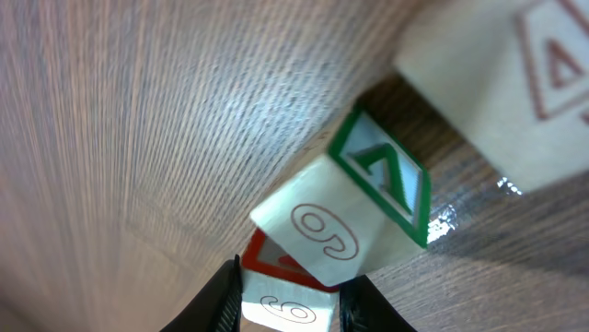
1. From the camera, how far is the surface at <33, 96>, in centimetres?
14.2 centimetres
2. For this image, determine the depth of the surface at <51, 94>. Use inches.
5.3 inches
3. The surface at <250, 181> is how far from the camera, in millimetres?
114 millimetres
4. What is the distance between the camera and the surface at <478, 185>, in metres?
0.080 metres
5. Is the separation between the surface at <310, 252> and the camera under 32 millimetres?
no
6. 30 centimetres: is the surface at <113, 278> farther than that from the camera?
no
